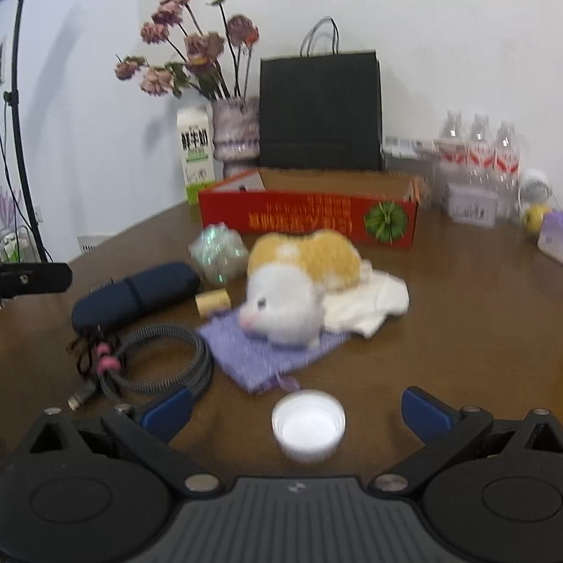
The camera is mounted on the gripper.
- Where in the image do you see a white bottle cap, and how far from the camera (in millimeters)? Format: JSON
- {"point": [308, 425], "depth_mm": 170}
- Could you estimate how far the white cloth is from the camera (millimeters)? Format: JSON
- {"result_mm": 265}
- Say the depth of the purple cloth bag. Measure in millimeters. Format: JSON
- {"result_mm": 233}
